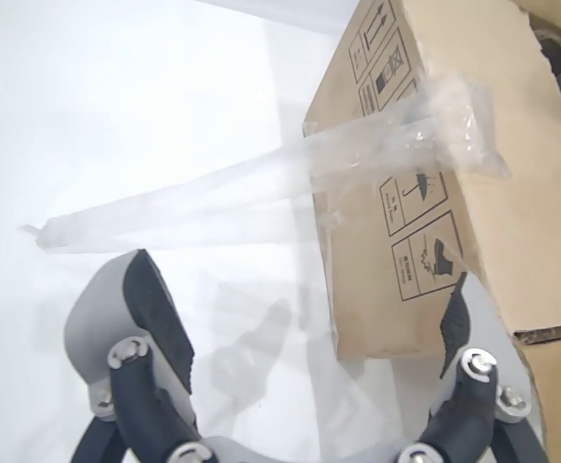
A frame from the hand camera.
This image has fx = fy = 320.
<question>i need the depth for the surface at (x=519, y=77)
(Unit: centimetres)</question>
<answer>18.4 cm</answer>
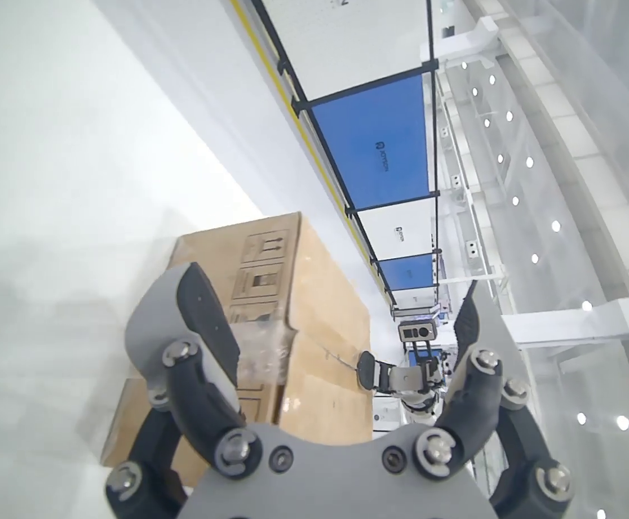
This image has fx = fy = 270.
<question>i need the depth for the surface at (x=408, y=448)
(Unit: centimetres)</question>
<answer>5.8 cm</answer>
